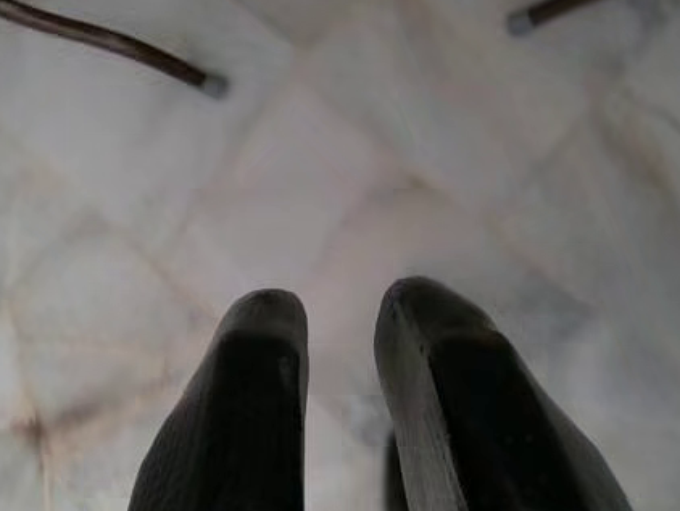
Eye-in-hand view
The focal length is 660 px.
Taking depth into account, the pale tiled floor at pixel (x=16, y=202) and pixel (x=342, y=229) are 401 millimeters apart.
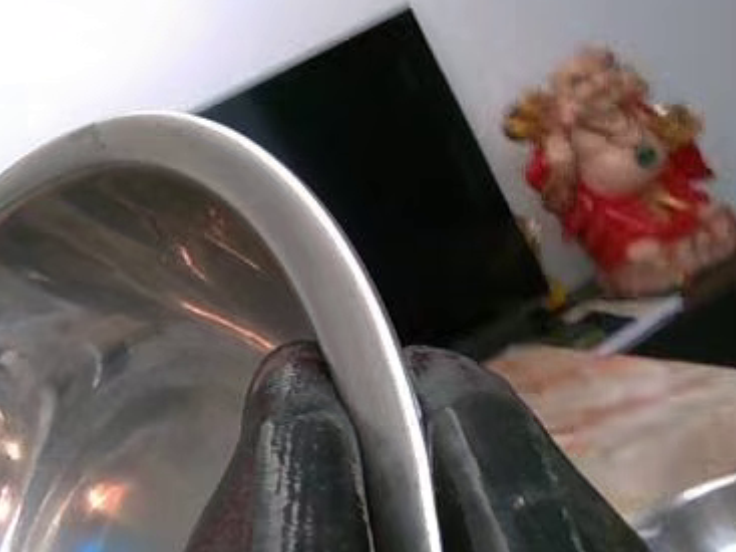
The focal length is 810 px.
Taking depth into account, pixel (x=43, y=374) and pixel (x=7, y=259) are 26 millimeters apart.
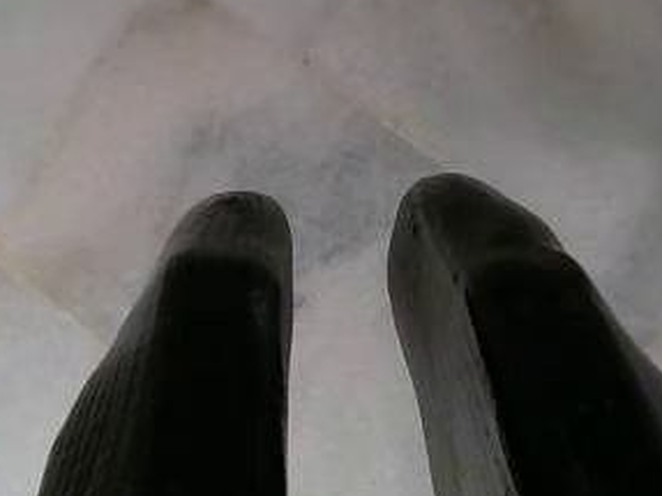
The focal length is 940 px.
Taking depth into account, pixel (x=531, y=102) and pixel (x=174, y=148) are 264 millimeters apart.
